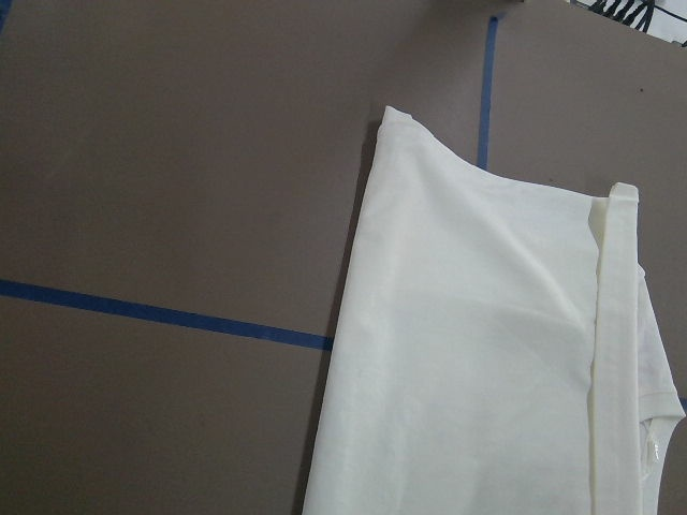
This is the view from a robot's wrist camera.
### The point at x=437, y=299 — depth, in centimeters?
40.3 centimeters

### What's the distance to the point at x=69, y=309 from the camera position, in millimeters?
327 millimeters

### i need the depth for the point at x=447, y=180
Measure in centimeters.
43.5 centimeters

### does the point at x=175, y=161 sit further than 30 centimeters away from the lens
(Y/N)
Y

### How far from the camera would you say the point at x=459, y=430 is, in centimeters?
38.1 centimeters

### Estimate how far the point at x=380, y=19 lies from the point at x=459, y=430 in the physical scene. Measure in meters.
0.362 meters

